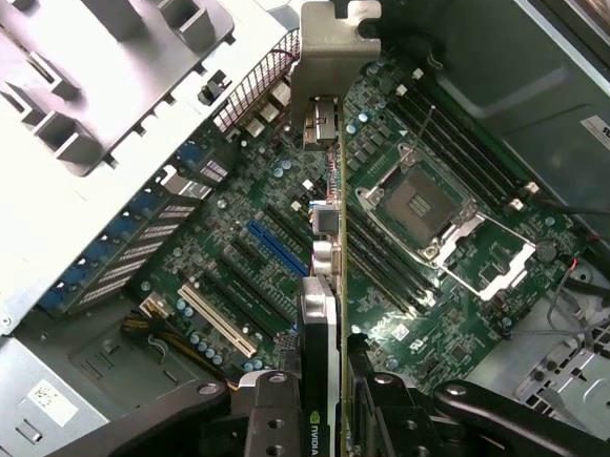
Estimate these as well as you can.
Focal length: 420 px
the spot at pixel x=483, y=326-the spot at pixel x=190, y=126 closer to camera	the spot at pixel x=190, y=126
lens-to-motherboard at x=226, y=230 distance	37 centimetres
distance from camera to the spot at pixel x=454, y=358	38 centimetres
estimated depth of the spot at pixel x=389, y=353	38 centimetres
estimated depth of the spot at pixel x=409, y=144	37 centimetres
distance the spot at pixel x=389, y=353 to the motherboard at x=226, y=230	19 centimetres
